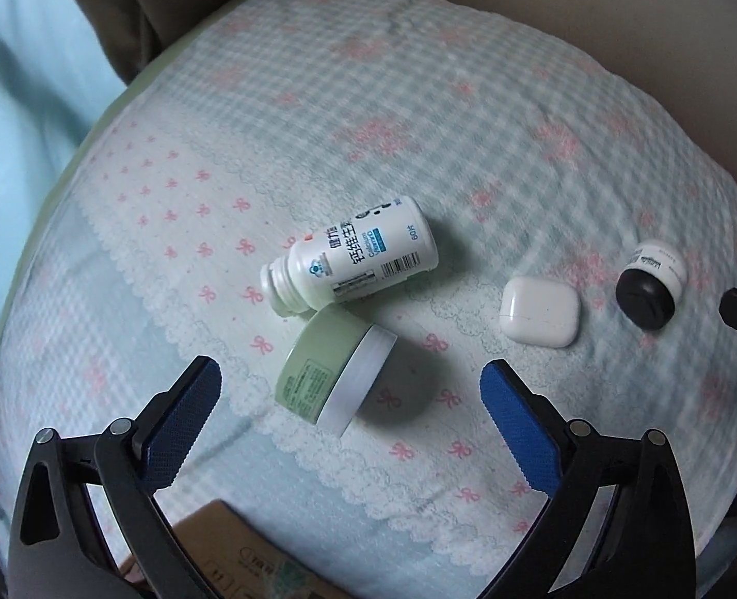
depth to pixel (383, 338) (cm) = 16.4
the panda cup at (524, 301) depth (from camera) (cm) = No panda cup in view.
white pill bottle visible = Yes.
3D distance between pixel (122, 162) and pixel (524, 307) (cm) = 41.6
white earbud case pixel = (541, 312)
